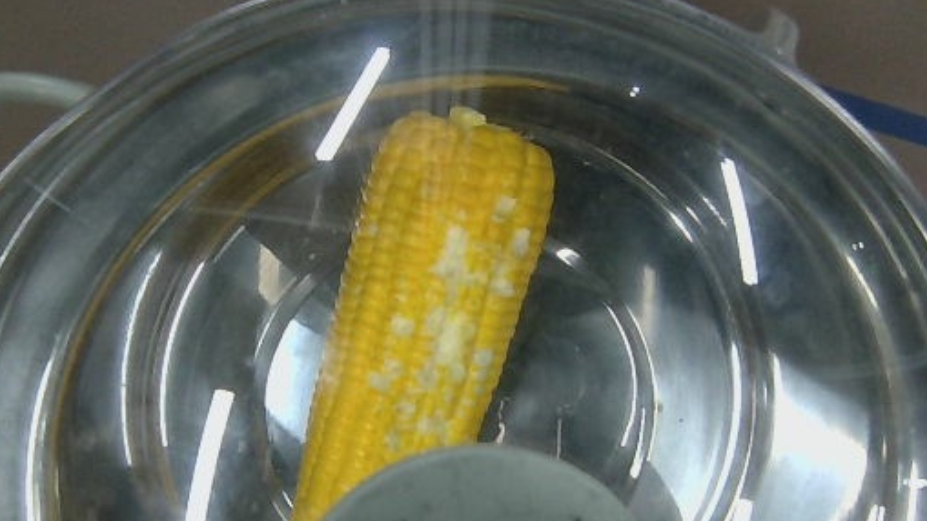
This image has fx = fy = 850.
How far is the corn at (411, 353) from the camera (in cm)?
23.8
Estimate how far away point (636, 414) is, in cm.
28.7
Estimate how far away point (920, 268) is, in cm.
19.0
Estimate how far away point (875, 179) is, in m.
0.18
